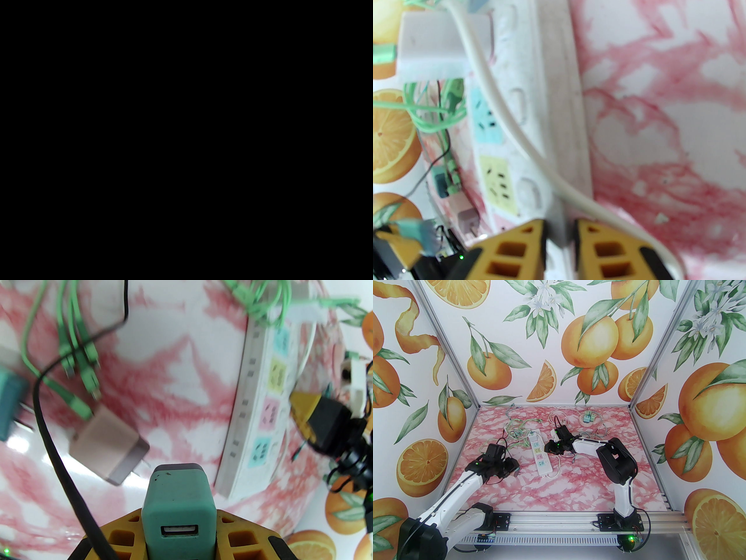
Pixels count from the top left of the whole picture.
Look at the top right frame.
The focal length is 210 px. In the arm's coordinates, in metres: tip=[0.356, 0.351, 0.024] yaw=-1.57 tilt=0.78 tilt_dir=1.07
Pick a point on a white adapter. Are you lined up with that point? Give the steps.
White adapter: pixel (433, 46)
Spot straight below the gripper: (566, 230)
Gap right in the image ~ -0.045 m
Gap up in the image ~ 0.087 m
Image right, in the arm's axes = (cos(yaw), sin(yaw)) = (cos(-1.57), sin(-1.57)) = (0.001, -1.000)
Image up, in the arm's axes = (-sin(yaw), cos(yaw)) = (1.000, 0.001)
Move = gap right * image right + gap up * image up = -0.045 * (0.001, -1.000) + 0.087 * (1.000, 0.001) = (0.087, 0.045) m
Goal = tip + move = (0.356, 0.351) + (0.087, 0.045) = (0.443, 0.396) m
Length of the move = sqrt(0.087**2 + 0.045**2) = 0.098 m
Lined up (within 0.02 m)? 0.098 >= 0.02, so no
